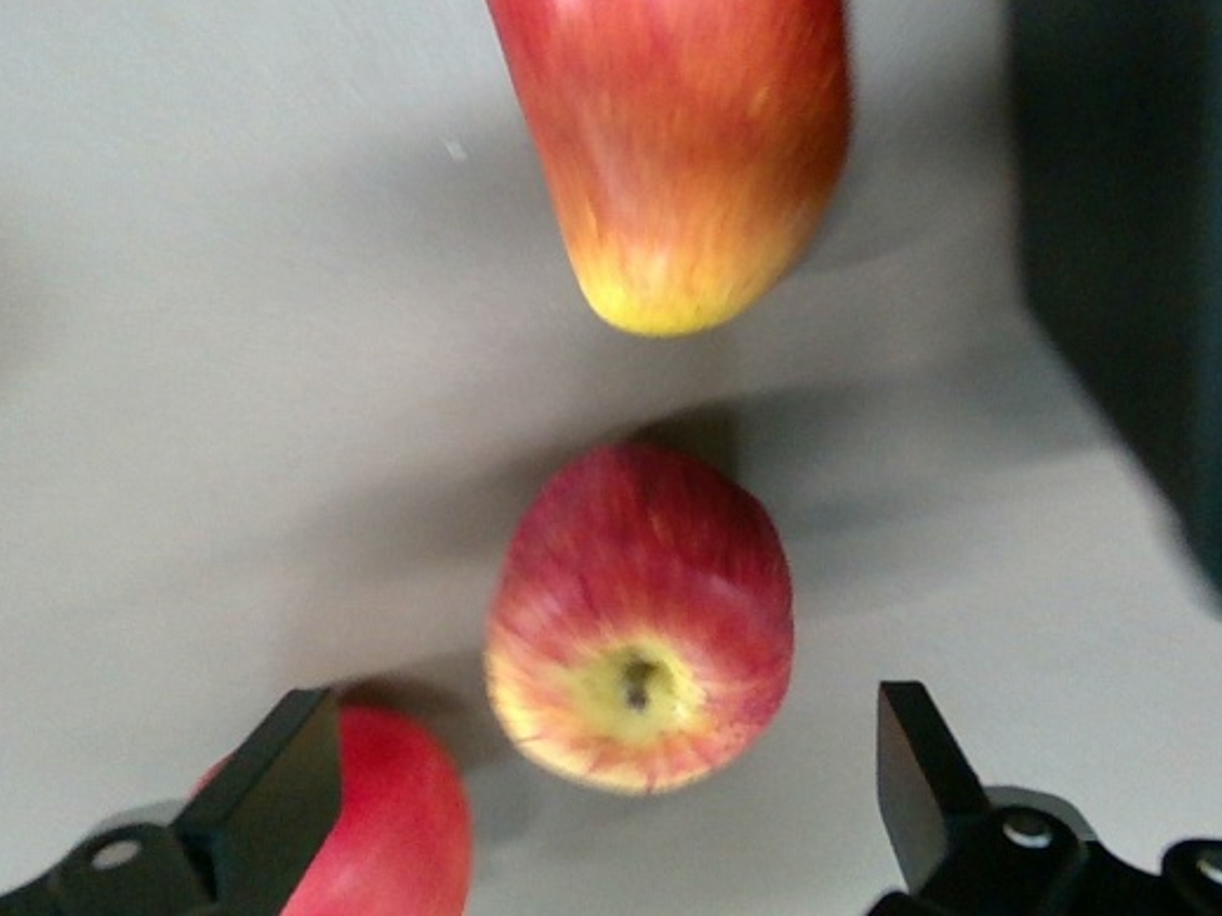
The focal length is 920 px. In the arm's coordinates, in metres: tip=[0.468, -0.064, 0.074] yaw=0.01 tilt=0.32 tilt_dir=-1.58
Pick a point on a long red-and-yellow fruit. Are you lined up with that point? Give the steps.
Long red-and-yellow fruit: pixel (665, 45)
Spot straight below the gripper: (619, 639)
Gap right in the picture ≈ 0.011 m
Gap up in the picture ≈ 0.111 m
Picture right, in the arm's axes = (cos(yaw), sin(yaw)) = (cos(0.01), sin(0.01)) = (1.000, 0.010)
Picture up, in the arm's axes = (-sin(yaw), cos(yaw)) = (-0.010, 1.000)
Move = gap right * picture right + gap up * picture up = 0.011 * (1.000, 0.010) + 0.111 * (-0.010, 1.000) = (0.010, 0.111) m
Target = tip + move = (0.468, -0.064) + (0.010, 0.111) = (0.478, 0.047) m
Length of the move = sqrt(0.010^2 + 0.111^2) = 0.111 m
Lined up (within 0.02 m)? 0.111 >= 0.02, so no
